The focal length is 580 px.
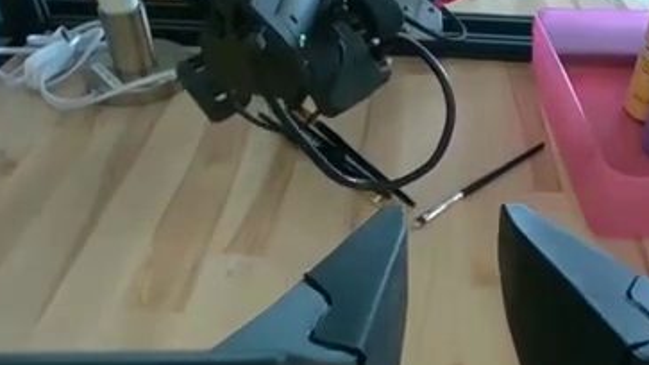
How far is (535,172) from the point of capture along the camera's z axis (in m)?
0.465

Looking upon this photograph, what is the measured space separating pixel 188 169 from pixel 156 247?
83 mm

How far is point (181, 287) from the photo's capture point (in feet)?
1.328

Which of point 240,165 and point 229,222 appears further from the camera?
point 240,165

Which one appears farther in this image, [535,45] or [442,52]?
[442,52]

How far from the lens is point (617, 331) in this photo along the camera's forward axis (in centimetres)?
5.9

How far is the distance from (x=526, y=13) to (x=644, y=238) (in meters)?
0.358

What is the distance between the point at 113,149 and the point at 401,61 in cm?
28.8

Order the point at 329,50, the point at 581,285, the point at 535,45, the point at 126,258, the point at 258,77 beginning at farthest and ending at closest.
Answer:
1. the point at 535,45
2. the point at 126,258
3. the point at 329,50
4. the point at 258,77
5. the point at 581,285

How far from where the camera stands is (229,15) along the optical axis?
31.5 cm

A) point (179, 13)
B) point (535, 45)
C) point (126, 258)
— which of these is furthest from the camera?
point (179, 13)

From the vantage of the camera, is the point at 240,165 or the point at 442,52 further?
the point at 442,52

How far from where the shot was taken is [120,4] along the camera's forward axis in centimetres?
53.3

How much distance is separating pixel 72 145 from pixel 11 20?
213 mm

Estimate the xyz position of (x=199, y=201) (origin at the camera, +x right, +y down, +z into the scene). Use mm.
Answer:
(-93, 13, 464)

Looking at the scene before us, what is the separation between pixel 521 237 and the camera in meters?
0.088

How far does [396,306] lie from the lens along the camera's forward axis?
0.086 m

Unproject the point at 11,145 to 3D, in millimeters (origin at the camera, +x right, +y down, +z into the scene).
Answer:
(-259, -32, 527)

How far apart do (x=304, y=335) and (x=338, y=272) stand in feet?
0.052

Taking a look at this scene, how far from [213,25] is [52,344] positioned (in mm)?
214

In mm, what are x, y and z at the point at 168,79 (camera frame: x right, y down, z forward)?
(-143, -97, 563)

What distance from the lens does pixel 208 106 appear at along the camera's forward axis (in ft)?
1.428

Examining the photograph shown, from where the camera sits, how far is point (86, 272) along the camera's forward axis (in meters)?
0.419
